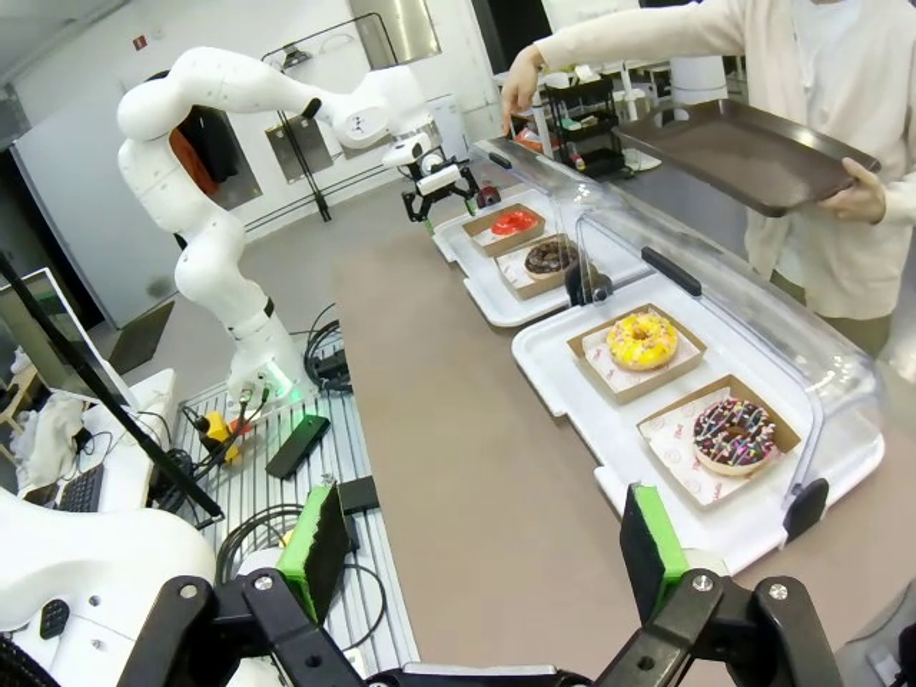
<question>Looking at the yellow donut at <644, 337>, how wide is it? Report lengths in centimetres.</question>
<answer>9.1 cm</answer>
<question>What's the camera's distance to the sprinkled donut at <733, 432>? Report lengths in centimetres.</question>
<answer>49.6 cm</answer>
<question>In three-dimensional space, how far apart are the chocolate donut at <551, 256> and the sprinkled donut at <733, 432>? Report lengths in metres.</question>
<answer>0.486 m</answer>
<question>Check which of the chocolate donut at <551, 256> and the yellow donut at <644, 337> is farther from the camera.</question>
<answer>the chocolate donut</answer>
